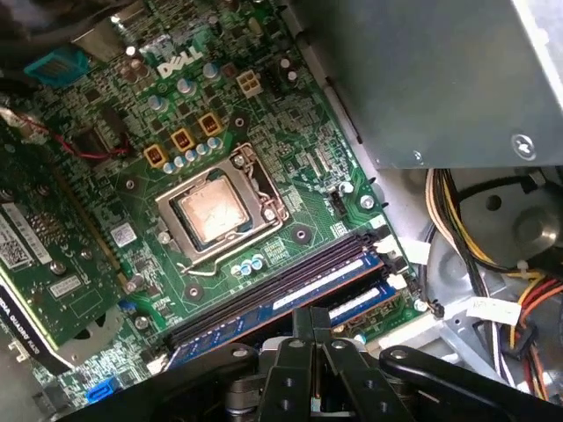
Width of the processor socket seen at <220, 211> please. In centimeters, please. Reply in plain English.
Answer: The real width of the processor socket seen at <220, 211> is roughly 6.7cm.
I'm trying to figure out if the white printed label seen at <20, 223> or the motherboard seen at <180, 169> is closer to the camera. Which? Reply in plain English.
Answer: Comparing how far the white printed label seen at <20, 223> and the motherboard seen at <180, 169> are from the camera, the nearer is the white printed label.
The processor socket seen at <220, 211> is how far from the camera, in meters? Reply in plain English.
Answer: The depth of the processor socket seen at <220, 211> is 0.202m.
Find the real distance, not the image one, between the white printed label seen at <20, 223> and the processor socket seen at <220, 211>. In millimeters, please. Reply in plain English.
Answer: The white printed label seen at <20, 223> and the processor socket seen at <220, 211> are 95mm apart.
